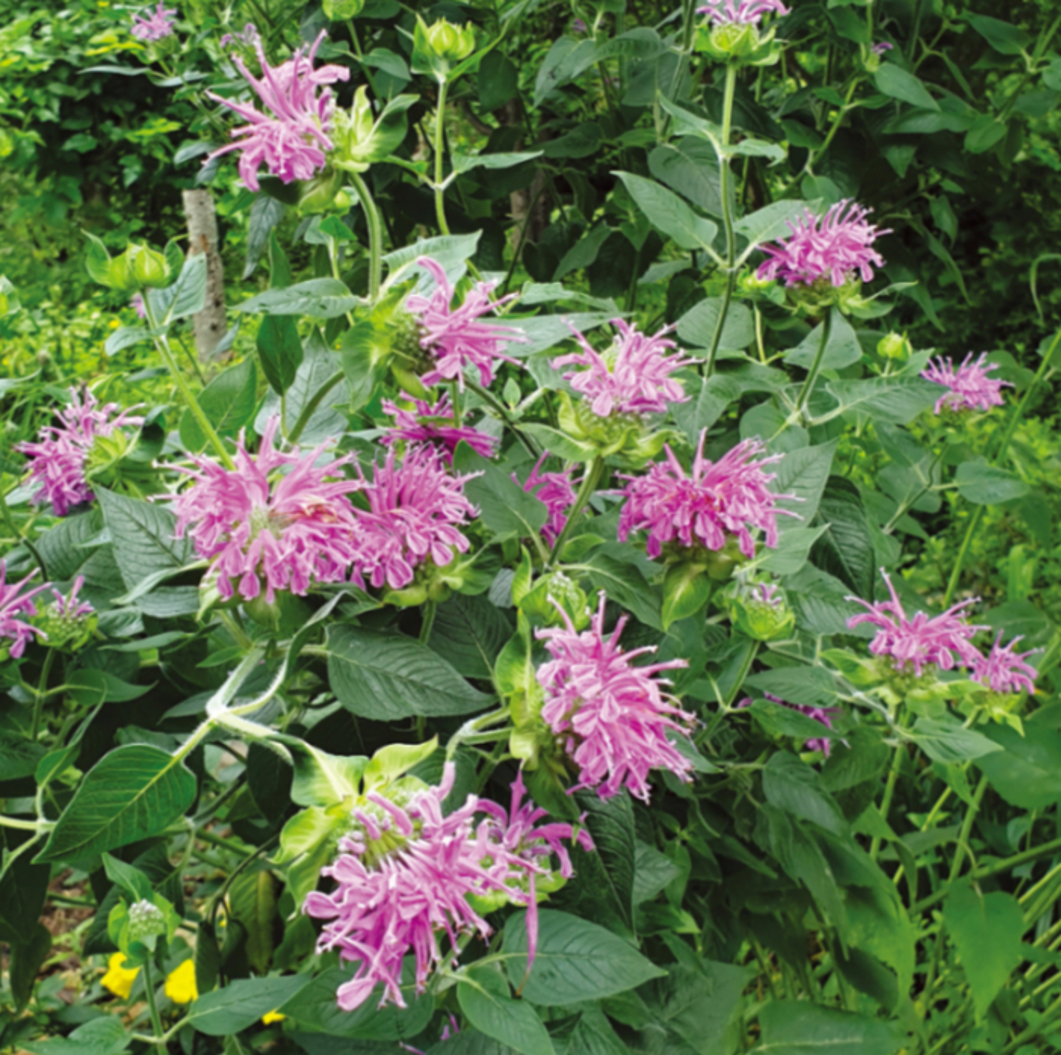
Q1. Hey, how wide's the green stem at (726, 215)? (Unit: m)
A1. About 0.004 m.

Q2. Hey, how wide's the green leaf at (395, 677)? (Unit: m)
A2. About 0.028 m.

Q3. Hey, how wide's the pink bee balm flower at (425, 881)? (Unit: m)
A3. About 0.075 m.

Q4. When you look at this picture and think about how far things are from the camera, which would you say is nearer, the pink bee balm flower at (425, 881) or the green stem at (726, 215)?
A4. The pink bee balm flower.

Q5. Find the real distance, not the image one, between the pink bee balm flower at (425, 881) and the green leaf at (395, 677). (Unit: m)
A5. About 0.081 m.

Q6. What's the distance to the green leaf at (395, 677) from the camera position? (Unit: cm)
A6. About 50.0 cm.

